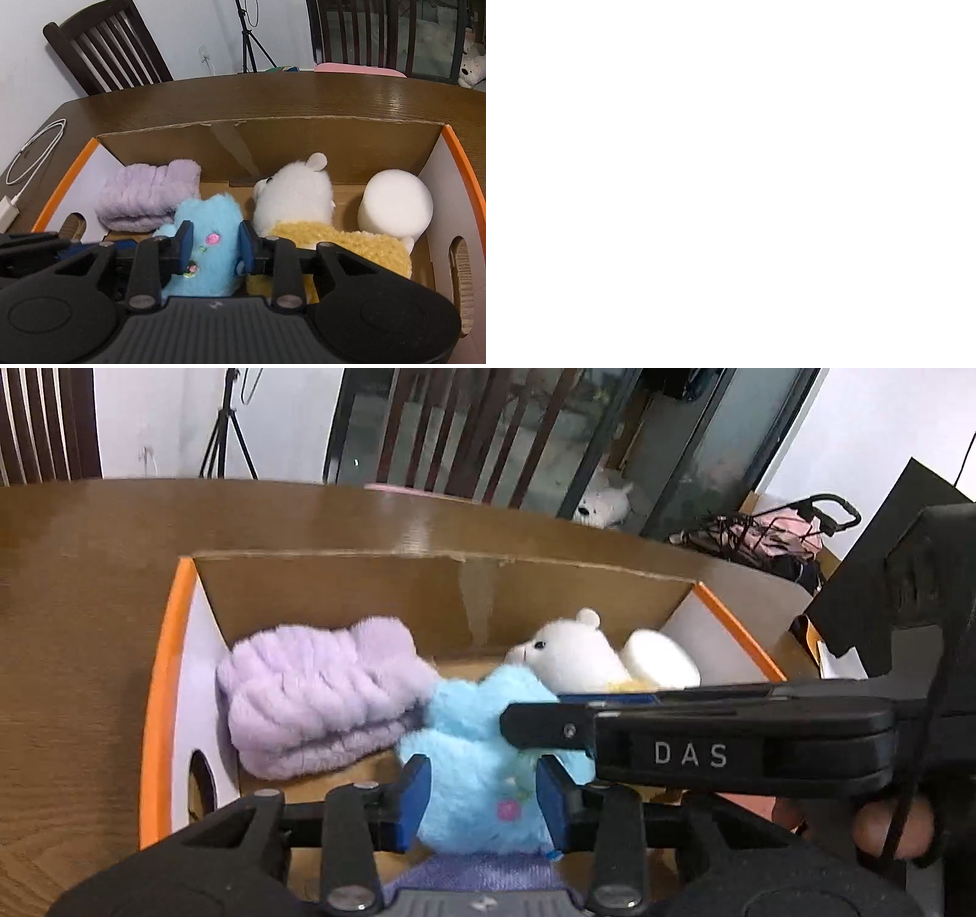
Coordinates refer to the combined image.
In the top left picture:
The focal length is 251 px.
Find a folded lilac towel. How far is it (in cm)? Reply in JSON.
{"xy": [149, 195], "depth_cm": 20.5}
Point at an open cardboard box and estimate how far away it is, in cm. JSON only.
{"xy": [317, 127], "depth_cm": 17.3}
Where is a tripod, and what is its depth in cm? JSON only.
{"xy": [242, 12], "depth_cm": 126.1}
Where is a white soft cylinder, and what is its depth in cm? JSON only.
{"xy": [394, 205], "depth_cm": 13.9}
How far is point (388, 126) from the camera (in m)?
0.150
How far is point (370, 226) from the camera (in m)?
0.145
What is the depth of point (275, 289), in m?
0.063
